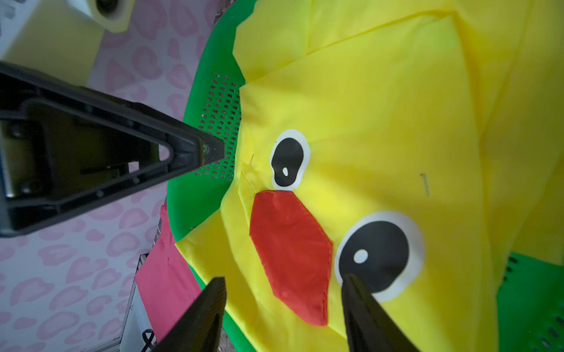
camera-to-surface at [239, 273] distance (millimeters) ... 188
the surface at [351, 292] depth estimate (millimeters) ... 79
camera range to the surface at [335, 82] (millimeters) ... 145
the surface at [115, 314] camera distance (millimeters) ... 589
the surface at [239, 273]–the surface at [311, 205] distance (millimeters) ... 95
